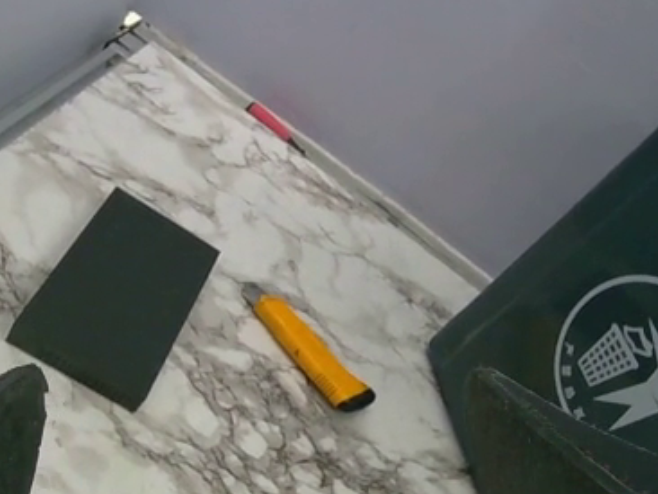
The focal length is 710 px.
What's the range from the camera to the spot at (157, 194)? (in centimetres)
61.6 centimetres
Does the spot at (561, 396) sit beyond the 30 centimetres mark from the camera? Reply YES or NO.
YES
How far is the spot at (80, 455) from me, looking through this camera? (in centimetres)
43.7 centimetres
